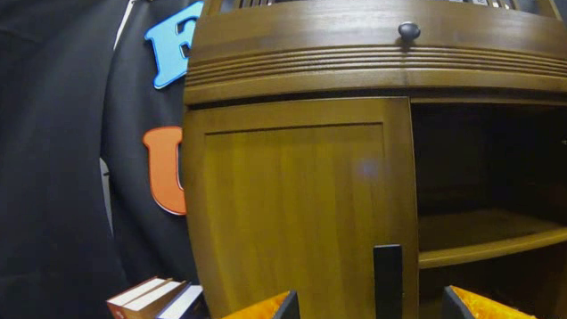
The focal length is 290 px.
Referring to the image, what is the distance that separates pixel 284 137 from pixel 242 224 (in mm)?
122

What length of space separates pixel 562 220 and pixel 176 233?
93.8 centimetres

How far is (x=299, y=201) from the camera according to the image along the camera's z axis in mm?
308

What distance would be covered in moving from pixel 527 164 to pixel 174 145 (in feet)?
2.939

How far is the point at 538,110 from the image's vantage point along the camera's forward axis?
29.6cm

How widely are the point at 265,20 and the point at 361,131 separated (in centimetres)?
20.1

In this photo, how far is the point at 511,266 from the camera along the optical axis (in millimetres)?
421

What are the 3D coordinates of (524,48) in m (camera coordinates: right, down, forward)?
(0.288, -0.172, 0.239)

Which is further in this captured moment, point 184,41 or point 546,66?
point 184,41

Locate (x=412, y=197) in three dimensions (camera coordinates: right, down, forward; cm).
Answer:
(13.6, 4.6, 27.8)

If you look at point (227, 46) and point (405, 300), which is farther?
point (227, 46)

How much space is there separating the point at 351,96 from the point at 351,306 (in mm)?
279

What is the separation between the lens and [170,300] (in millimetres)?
427

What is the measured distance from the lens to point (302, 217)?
30.7 cm

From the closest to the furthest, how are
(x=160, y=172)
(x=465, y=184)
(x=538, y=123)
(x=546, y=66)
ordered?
(x=546, y=66), (x=538, y=123), (x=465, y=184), (x=160, y=172)

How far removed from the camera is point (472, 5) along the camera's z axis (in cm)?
26.1

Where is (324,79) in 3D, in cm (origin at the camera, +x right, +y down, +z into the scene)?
(4.0, -9.8, 29.6)

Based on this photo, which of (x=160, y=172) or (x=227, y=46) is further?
(x=160, y=172)

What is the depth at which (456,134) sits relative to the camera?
1.942ft

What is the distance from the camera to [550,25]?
227 mm

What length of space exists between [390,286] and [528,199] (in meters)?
0.361

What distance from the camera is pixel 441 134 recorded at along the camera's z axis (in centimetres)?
60.1

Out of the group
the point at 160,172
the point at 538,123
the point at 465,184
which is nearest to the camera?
the point at 538,123
